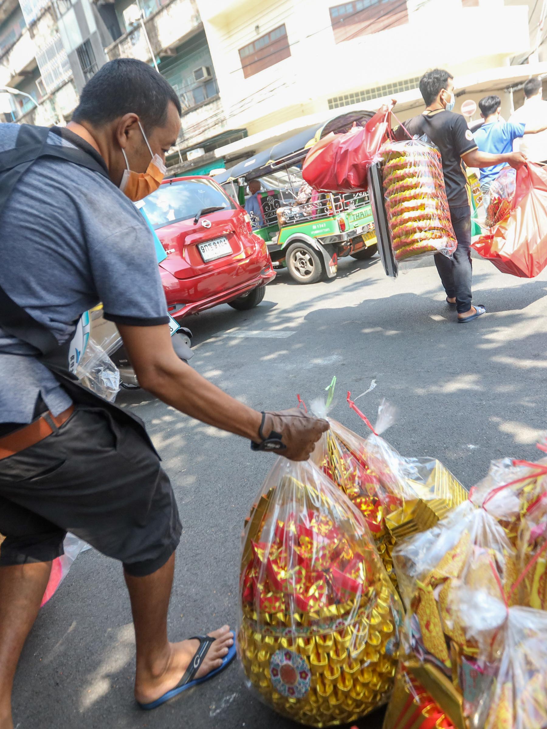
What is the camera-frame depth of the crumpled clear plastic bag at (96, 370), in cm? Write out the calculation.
Edge pixels: (76, 365), (118, 391)
Physical size across the line of sight ≈ 23.8 cm
Size in pixels = √((118 - 76)² + (391 - 365)²) = 49 px
Focal length ≈ 570 px
Depth = focal length · physical size / size in pixels = 570 · 23.8 / 49 = 276.9 cm
